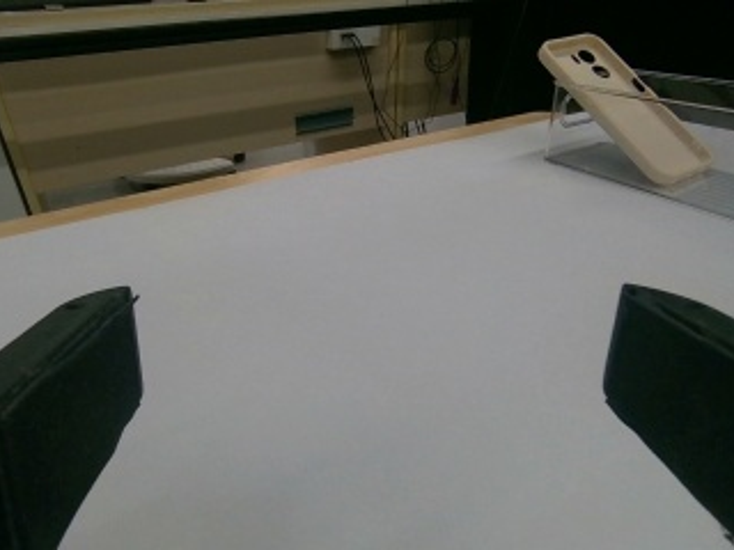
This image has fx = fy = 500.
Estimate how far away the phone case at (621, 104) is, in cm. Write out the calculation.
True span ≈ 17.1 cm
Edge pixels: (560, 40), (691, 178)
Apparent span = √((691 - 560)² + (178 - 40)²) = 190 px
Distance from the camera = focal length · true span / apparent span = 500 · 17.1 / 190 = 45.0 cm
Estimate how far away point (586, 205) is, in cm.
38.6
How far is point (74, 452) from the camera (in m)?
0.070
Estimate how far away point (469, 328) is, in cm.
25.9
